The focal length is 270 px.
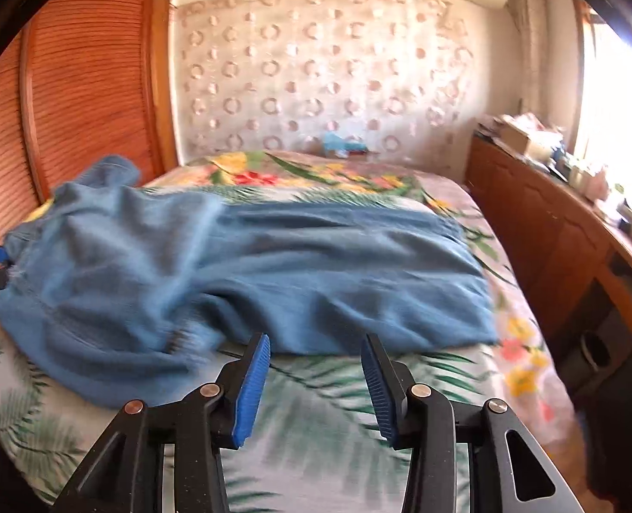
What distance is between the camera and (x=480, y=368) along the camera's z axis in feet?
0.530

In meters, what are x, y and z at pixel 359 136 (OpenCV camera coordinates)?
(0.326, -0.914, 1.858)

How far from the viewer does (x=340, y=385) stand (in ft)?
0.511

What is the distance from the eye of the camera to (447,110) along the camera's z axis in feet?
5.225

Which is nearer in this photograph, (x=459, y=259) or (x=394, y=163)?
(x=459, y=259)

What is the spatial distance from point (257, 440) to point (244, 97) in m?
2.178

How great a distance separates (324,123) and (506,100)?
1515mm

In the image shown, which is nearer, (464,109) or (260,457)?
(260,457)

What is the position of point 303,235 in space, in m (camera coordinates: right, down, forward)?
(-0.011, -0.019, 0.245)

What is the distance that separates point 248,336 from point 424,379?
12.5cm

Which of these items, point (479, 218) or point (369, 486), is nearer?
point (369, 486)

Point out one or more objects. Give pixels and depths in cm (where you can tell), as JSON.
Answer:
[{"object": "wooden wall", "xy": [80, 87]}, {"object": "bed", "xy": [317, 474], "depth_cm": 10.8}]

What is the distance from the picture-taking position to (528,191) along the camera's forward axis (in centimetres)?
106.0

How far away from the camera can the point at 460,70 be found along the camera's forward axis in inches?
54.80

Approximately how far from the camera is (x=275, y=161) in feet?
4.219

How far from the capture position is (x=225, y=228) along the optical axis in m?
0.257

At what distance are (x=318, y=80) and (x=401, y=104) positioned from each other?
0.630m

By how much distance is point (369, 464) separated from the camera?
0.112 meters
